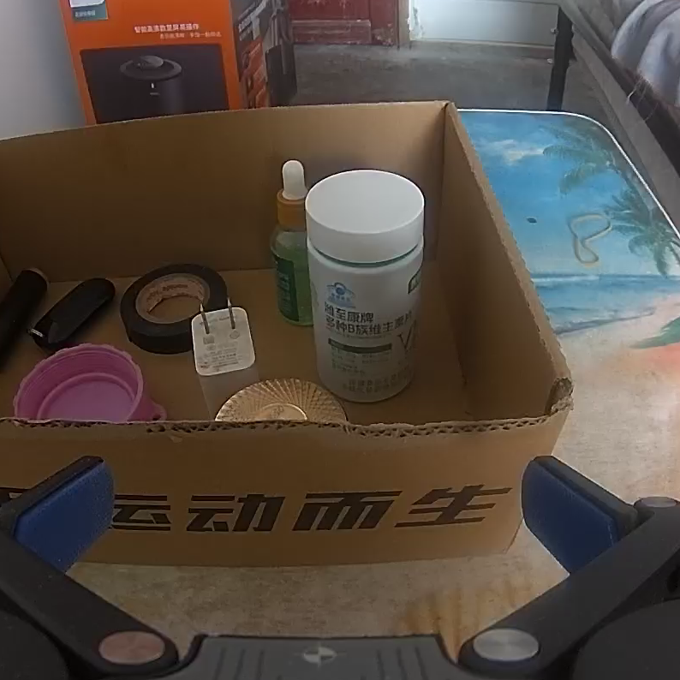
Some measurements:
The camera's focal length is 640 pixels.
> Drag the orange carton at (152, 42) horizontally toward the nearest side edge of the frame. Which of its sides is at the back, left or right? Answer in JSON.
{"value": "right"}
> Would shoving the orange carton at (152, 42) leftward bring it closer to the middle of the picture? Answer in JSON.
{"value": "no"}
